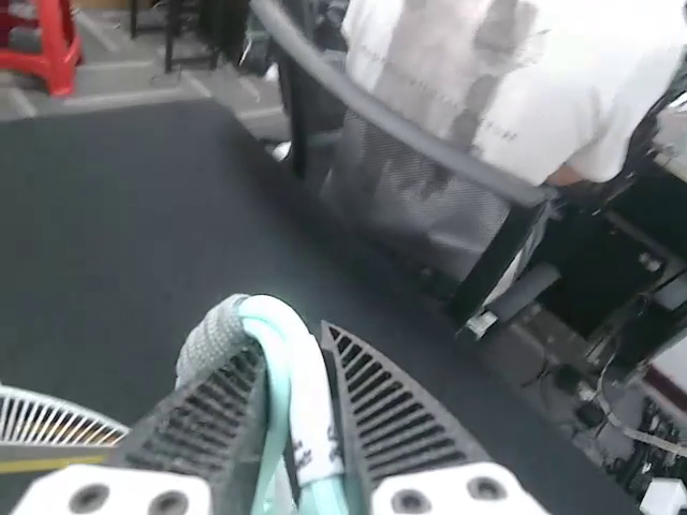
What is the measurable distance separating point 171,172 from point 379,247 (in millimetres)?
276

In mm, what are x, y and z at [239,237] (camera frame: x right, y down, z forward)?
(-113, -15, 562)

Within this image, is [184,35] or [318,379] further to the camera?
[184,35]

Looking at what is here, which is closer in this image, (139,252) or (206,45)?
(139,252)

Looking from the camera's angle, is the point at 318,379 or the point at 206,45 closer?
the point at 318,379

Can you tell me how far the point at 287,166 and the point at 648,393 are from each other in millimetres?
1427

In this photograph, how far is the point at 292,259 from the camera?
562 millimetres

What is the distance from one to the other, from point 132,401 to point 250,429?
351 mm

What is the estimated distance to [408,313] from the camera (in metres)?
0.552

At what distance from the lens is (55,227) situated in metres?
0.502

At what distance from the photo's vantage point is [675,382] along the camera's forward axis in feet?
5.107

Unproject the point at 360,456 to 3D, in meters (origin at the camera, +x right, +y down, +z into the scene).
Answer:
(0.004, 0.036, 0.084)

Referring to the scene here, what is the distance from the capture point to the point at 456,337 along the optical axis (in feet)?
1.792

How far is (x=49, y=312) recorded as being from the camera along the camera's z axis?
1.426 feet

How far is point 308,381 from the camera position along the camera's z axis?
105mm

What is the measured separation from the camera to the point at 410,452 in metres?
0.085

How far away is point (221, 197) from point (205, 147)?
0.333 feet
